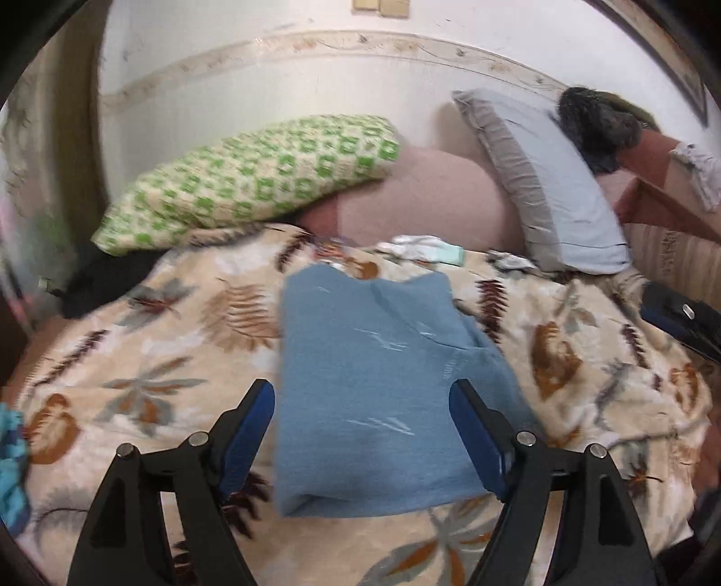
Question: What is the distance between the camera and the leaf-print blanket located at (149, 360), in mm? Answer in a sentence. Write "skip" for anything that's not in the picture.
Answer: The leaf-print blanket located at (149, 360) is at a depth of 289 millimetres.

Question: Where in the image can you see the papered wall? Write "skip" for anything that's not in the picture.
Answer: (270, 81)

